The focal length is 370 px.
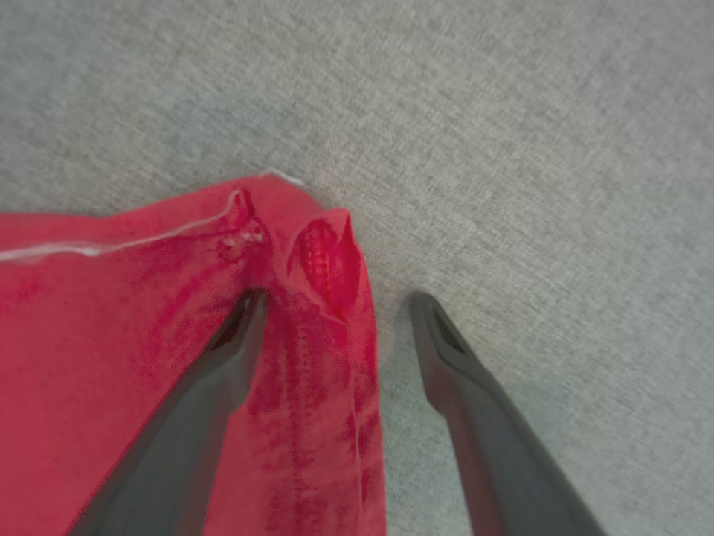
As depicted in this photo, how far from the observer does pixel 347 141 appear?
0.09m

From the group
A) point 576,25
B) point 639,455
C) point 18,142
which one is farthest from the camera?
point 639,455

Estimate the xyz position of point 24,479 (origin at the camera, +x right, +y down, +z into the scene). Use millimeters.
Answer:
(-91, 58, 88)

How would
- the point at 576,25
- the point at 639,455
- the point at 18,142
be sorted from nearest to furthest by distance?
the point at 18,142 < the point at 576,25 < the point at 639,455

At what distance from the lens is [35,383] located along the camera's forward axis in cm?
8.5

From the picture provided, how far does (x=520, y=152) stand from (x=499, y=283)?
0.04 m

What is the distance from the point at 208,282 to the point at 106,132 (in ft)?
0.14

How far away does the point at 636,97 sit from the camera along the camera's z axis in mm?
105

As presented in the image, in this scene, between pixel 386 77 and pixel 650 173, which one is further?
pixel 650 173

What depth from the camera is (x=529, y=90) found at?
0.10m

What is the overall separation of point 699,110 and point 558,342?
0.08 meters

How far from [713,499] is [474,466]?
0.15 m

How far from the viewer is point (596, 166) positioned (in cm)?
10.5

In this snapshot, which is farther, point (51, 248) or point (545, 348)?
point (545, 348)

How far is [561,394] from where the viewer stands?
0.12m

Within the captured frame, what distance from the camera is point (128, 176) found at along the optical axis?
82 millimetres

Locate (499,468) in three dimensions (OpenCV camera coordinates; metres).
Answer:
(0.023, 0.033, 0.062)

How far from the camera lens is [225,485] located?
3.94 inches

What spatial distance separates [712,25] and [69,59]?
17.3 cm

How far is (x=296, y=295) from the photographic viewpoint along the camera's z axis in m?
0.09

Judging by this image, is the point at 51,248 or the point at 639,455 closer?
the point at 51,248

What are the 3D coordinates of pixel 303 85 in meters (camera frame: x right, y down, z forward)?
(-0.013, -0.043, 0.086)

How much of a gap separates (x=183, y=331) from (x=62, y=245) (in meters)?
0.04
